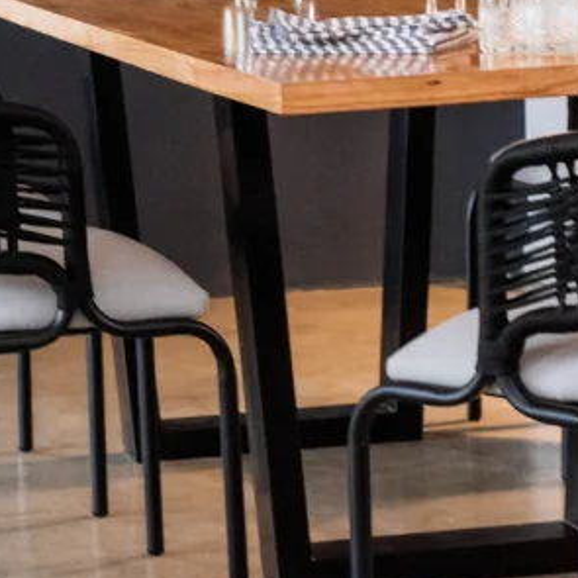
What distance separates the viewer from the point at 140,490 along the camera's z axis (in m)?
5.65

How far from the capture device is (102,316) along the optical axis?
4386mm

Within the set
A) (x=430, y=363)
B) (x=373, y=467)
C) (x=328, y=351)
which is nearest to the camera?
(x=430, y=363)

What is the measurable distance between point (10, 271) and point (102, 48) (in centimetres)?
76

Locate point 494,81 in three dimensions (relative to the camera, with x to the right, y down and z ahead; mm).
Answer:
(233, -236, 3893)

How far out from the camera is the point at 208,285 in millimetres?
8042

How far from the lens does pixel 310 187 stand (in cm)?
804

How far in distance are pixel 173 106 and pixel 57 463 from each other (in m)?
2.10

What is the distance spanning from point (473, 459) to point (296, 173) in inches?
87.3

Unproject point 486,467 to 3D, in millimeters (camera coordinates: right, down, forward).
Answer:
(335, 302, 5828)

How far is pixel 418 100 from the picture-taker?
387 centimetres

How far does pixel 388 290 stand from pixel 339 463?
1.01ft

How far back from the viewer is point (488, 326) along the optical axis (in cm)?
365

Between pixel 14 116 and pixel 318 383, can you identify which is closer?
pixel 14 116

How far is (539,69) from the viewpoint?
392 cm

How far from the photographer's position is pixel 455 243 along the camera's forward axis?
8.22 metres

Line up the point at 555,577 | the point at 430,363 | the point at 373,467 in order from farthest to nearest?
the point at 373,467, the point at 555,577, the point at 430,363

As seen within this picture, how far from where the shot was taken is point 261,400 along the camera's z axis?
15.3ft

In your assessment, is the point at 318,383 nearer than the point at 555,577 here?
No

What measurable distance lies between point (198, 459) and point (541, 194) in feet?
7.96

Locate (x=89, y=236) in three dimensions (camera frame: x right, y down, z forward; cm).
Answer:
(-29, -8, 497)

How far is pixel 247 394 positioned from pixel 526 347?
1070 millimetres

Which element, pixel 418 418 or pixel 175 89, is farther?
pixel 175 89
